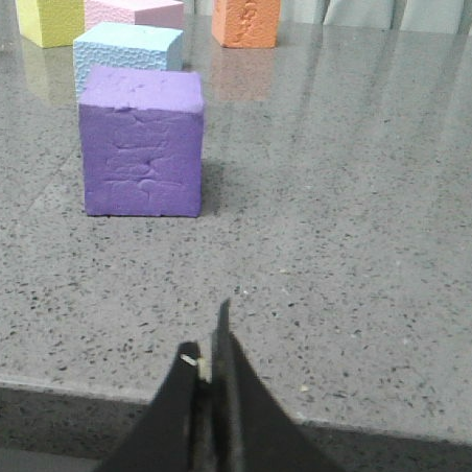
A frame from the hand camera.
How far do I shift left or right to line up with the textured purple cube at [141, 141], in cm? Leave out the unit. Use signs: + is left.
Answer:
+3.2
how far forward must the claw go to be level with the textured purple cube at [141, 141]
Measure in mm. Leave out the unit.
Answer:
148
